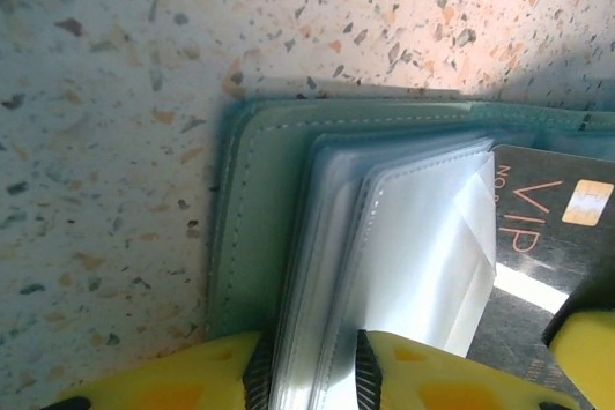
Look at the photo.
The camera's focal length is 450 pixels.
What's the distance from the claw tips to the dark credit card at column 584, row 235? Reply in plain English.
The fingertips are 6.9 centimeters from the dark credit card at column 584, row 235.
